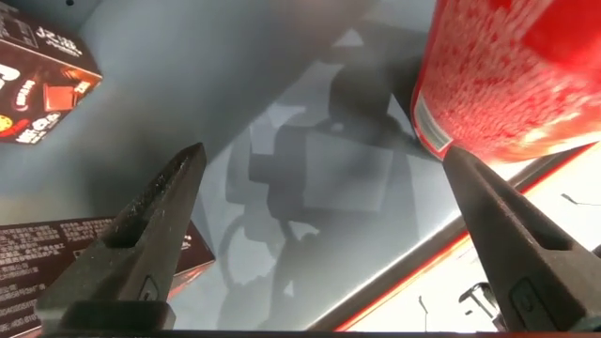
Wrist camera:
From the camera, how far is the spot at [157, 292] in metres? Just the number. 0.085
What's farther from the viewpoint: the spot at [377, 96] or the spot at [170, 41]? spot at [170, 41]
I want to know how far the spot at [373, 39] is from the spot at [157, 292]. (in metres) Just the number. 0.163
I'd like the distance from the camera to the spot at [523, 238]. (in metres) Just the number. 0.079
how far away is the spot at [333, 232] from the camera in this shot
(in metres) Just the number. 0.179
